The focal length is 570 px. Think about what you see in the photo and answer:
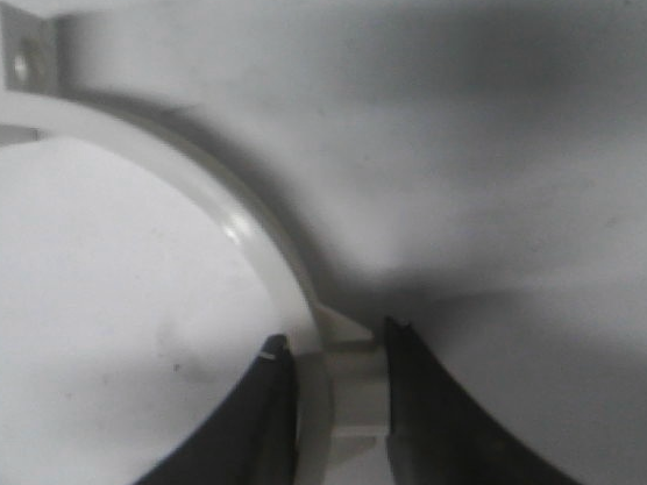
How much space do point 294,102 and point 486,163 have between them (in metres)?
0.04

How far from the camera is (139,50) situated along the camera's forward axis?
0.395 feet

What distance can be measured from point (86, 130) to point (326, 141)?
47 mm

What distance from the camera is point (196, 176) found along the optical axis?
4.14 inches

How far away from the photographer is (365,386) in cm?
11.1

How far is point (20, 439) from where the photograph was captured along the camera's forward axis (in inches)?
5.60

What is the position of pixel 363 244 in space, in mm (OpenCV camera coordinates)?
(9, 1, 125)

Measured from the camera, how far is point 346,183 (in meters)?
0.12

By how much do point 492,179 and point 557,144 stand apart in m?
0.01

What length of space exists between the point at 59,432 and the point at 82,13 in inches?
3.79

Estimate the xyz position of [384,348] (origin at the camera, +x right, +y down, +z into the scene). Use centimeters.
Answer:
(1.2, 2.1, 11.5)

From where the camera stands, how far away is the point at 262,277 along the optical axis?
0.11 meters

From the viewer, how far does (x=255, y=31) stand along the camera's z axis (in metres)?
0.12

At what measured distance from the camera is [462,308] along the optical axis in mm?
126

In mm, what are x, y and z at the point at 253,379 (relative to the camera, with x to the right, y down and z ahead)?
(-11, 22, 94)

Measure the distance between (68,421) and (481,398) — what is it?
97 millimetres

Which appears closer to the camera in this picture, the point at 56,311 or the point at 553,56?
the point at 553,56

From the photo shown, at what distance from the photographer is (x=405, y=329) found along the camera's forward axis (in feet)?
0.38

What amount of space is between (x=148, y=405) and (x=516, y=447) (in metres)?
0.09

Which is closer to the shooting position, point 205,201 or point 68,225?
point 205,201
